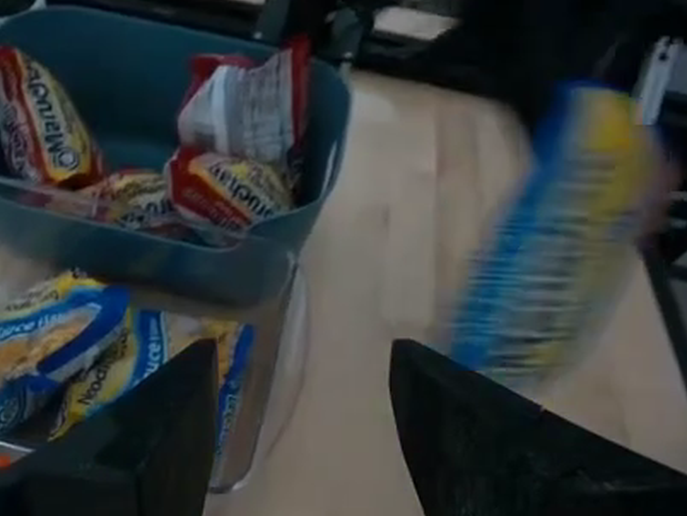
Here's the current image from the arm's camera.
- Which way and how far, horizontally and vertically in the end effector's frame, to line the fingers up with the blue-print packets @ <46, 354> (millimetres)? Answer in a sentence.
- To line the gripper up with the blue-print packets @ <46, 354> in its own frame, it should move 117 millimeters to the left and 74 millimeters down.
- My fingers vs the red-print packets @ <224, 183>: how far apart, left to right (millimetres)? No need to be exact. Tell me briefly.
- For the red-print packets @ <224, 183>: 38 millimeters to the left.
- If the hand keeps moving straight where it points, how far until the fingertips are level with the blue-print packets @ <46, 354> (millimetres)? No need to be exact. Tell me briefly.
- Around 143 millimeters forward.
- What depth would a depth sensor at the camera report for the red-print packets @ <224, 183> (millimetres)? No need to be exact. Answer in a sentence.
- The red-print packets @ <224, 183> sit about 382 millimeters away.
